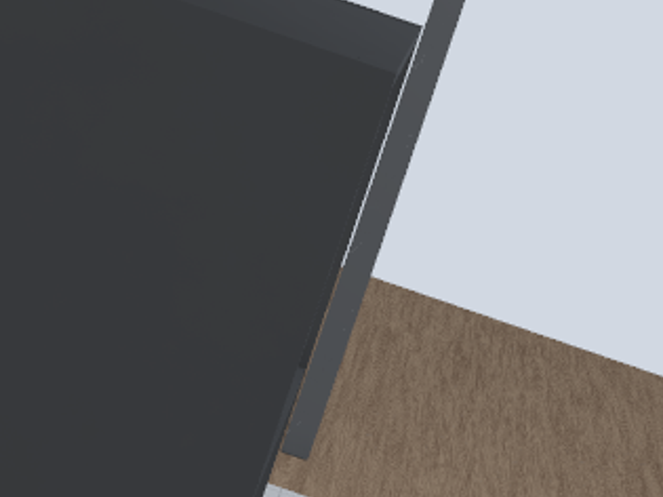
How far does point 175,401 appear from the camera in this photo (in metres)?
0.83

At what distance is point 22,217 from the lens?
818 millimetres

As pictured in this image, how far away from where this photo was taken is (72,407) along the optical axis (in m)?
0.83

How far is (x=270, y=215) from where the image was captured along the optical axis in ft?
2.65

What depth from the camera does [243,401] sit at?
82.5 centimetres

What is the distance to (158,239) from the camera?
81.4 cm
